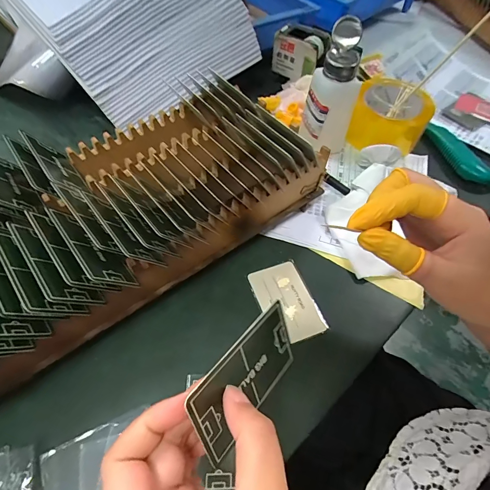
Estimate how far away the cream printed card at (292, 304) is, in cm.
34.5
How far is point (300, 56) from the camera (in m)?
0.50
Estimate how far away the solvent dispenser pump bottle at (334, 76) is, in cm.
41.4
